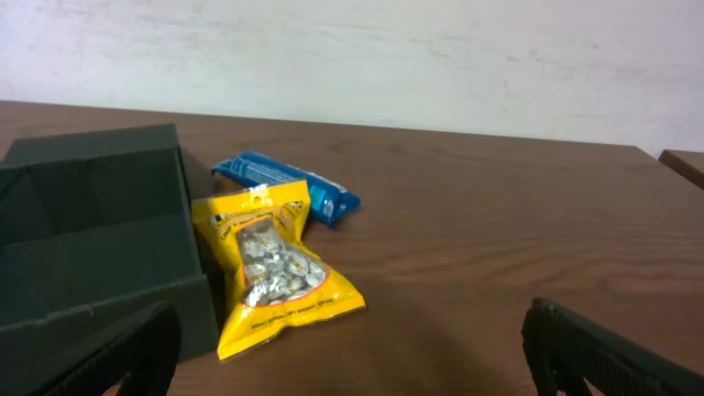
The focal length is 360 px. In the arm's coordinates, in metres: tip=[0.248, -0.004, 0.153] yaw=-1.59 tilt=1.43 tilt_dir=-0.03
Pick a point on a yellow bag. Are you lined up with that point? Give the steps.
Yellow bag: at (287, 290)
Going straight down, the gripper lands: below the image
Offset right in the image ≈ -0.039 m
Offset up in the image ≈ 0.127 m
Image right, in the arm's axes = (cos(yaw), sin(yaw)) = (cos(-1.59), sin(-1.59)) = (-0.019, -1.000)
Image up, in the arm's axes = (-sin(yaw), cos(yaw)) = (1.000, -0.019)
Move = offset right * image right + offset up * image up = -0.039 * (-0.019, -1.000) + 0.127 * (1.000, -0.019) = (0.128, 0.037) m
New position = tip + move = (0.248, -0.004) + (0.128, 0.037) = (0.376, 0.033) m
Distance to move = sqrt(0.128^2 + 0.037^2) = 0.133 m
Lined up (within 0.02 m)? 0.133 >= 0.02, so no
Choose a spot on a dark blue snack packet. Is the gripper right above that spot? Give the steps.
Dark blue snack packet: at (253, 168)
Going straight down, the gripper lands: below the image
Offset right in the image ≈ -0.103 m
Offset up in the image ≈ 0.297 m
Image right, in the arm's axes = (cos(yaw), sin(yaw)) = (cos(-1.59), sin(-1.59)) = (-0.019, -1.000)
Image up, in the arm's axes = (-sin(yaw), cos(yaw)) = (1.000, -0.019)
Move = offset right * image right + offset up * image up = -0.103 * (-0.019, -1.000) + 0.297 * (1.000, -0.019) = (0.299, 0.097) m
New position = tip + move = (0.248, -0.004) + (0.299, 0.097) = (0.547, 0.093) m
Distance to move = sqrt(0.299^2 + 0.097^2) = 0.314 m
Lined up (within 0.02 m)? 0.314 >= 0.02, so no
